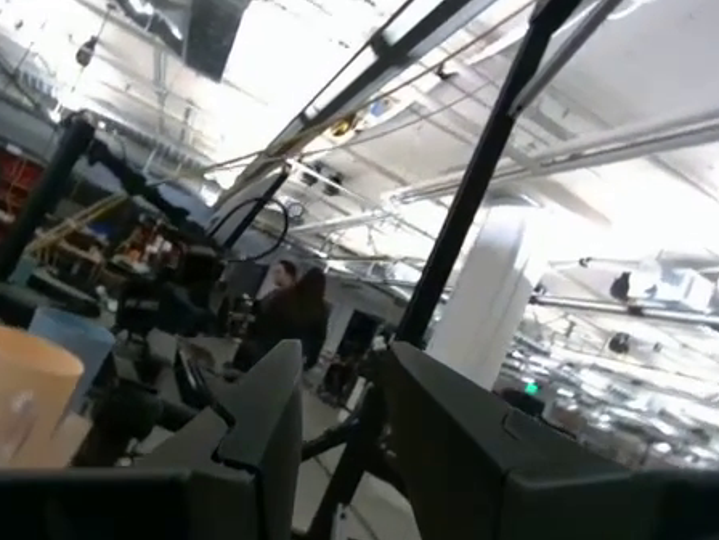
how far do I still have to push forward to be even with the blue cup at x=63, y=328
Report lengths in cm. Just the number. 33.2
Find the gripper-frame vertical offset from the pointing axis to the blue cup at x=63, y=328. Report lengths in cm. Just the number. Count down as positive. 15.6
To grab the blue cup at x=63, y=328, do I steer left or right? left
